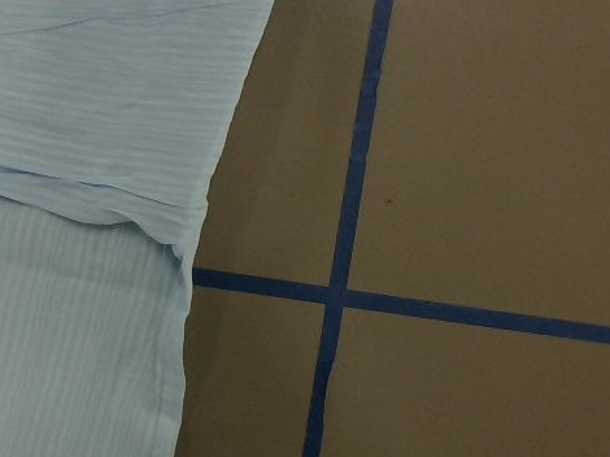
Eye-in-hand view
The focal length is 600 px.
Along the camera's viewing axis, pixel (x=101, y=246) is 12.7 in out.
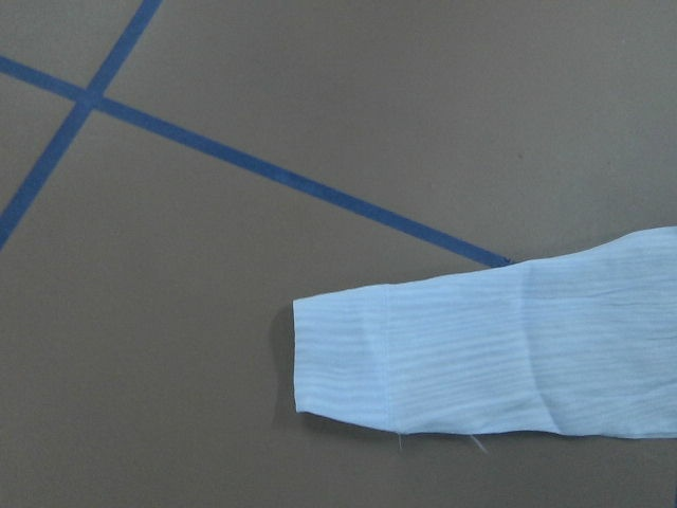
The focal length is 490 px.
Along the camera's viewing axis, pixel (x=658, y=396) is 10.5 in out.
